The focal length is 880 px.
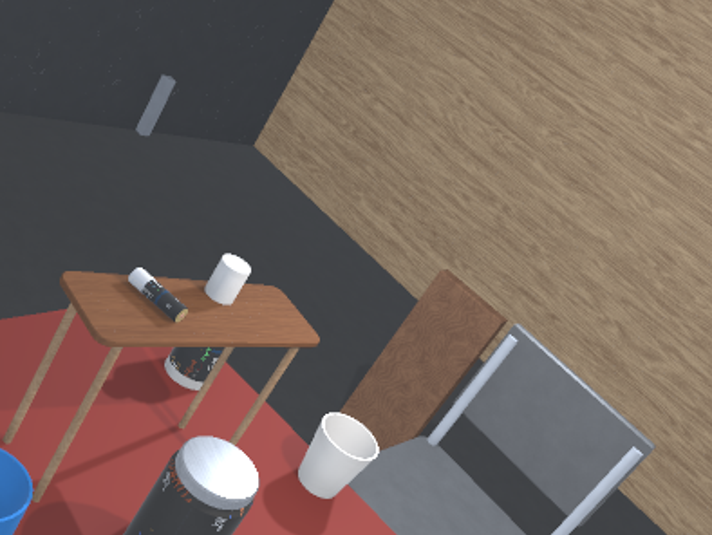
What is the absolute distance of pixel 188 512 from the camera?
0.782m

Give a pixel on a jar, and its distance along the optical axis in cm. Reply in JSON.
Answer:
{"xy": [187, 519], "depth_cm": 78.5}

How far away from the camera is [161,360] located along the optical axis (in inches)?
46.06

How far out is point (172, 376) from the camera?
1.148 m

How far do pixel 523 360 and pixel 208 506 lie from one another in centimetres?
142.7

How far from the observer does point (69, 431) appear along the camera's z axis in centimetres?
82.0

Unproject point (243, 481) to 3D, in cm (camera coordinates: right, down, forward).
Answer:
(-10.7, 20.2, 81.3)

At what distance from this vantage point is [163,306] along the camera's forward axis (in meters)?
0.835

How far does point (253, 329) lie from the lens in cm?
91.1

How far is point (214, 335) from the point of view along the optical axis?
0.860m

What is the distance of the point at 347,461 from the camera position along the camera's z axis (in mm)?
1074

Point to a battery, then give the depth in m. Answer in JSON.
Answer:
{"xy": [158, 295], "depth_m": 0.837}

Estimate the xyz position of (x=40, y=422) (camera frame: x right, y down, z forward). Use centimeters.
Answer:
(-34.9, 17.2, 95.2)
